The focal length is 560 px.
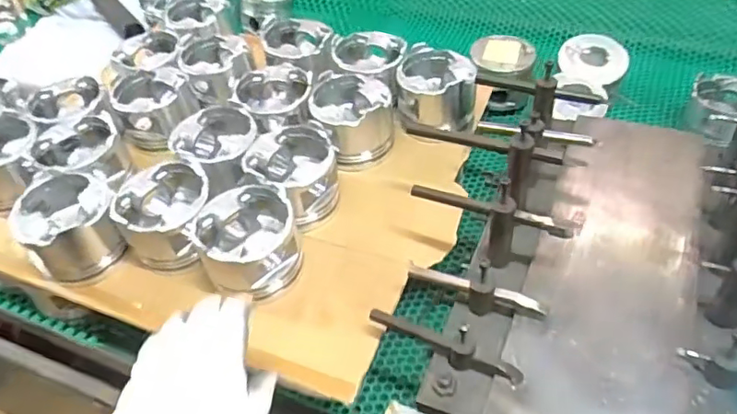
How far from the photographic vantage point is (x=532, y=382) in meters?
0.476

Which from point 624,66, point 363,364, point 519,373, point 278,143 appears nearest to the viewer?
point 519,373

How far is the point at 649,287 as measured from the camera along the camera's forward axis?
0.546 m

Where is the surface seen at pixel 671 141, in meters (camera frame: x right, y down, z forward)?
(0.367, -0.080, 0.685)

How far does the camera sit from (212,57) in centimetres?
85.4

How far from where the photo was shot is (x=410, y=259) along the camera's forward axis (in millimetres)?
621

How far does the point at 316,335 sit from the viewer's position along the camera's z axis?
0.568 m

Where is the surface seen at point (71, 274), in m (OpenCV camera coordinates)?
(-0.329, 0.075, 0.625)

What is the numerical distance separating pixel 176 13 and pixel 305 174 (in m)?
0.490

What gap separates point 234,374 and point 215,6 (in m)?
0.721

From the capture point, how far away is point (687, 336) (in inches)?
19.99

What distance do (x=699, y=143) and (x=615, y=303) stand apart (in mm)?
279

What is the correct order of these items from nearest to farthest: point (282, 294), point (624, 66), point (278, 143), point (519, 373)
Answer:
point (519, 373) < point (282, 294) < point (278, 143) < point (624, 66)

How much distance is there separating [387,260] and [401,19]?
813 mm

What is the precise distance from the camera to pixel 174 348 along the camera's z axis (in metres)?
0.404

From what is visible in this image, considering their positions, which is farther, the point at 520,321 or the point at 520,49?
the point at 520,49

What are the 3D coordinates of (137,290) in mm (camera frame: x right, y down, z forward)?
(-265, 96, 649)

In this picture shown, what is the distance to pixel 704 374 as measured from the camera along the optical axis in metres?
0.479

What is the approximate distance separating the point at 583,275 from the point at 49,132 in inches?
25.54

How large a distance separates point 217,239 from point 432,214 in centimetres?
24.5

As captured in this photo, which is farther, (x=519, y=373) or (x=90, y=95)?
(x=90, y=95)

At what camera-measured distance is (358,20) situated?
1304mm

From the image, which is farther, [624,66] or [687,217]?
[624,66]
